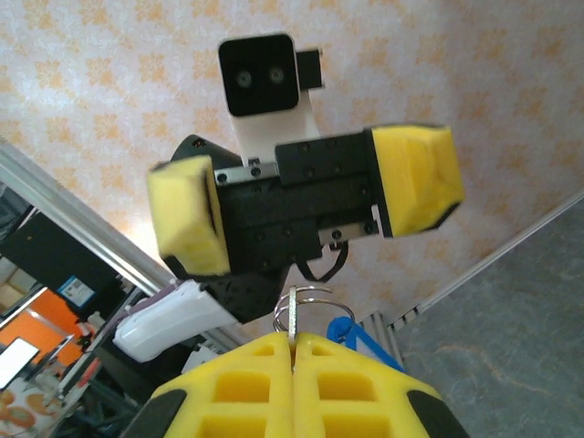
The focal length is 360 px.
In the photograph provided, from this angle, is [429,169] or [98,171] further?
[98,171]

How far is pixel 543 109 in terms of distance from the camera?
61.3cm

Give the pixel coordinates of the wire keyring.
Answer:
(319, 297)

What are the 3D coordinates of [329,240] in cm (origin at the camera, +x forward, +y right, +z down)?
(20.9, 2.0, 1.4)

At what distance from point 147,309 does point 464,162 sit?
1.893 feet

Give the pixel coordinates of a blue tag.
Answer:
(351, 330)

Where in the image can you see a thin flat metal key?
(293,315)

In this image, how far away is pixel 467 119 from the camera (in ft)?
2.05

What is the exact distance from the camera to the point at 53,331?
11.083ft

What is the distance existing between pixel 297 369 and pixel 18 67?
30.85 inches

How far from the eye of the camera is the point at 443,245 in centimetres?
71.8

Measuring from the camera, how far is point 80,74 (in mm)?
615

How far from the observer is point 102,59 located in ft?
1.98

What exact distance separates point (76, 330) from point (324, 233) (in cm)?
401.0

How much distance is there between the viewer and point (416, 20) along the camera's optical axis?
56.7cm

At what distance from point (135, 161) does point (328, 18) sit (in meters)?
0.43

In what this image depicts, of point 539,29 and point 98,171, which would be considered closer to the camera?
point 539,29

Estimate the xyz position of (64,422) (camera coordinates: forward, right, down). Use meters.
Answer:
(2.846, -1.862, 1.658)

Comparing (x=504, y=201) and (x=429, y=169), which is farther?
(x=504, y=201)

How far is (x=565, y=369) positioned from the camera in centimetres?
42.8
